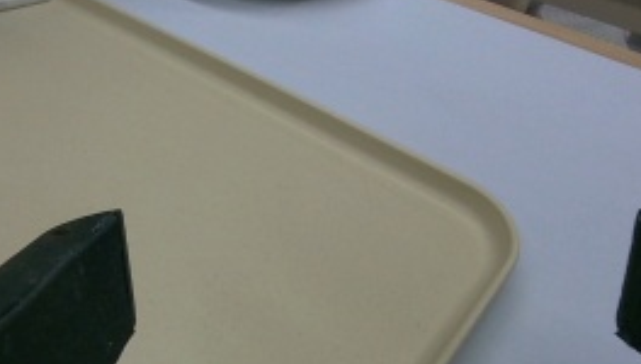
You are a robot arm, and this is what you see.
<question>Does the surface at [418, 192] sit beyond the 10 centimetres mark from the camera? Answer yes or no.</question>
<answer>yes</answer>
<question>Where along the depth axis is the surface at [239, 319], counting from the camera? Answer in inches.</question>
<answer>roughly 7 inches</answer>
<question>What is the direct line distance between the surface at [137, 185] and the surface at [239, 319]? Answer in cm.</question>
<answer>roughly 8 centimetres</answer>
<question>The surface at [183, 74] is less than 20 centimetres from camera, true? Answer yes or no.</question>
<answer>no</answer>
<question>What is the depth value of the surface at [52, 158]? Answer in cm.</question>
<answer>roughly 23 centimetres</answer>
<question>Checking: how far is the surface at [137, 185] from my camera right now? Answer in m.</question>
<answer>roughly 0.22 metres</answer>
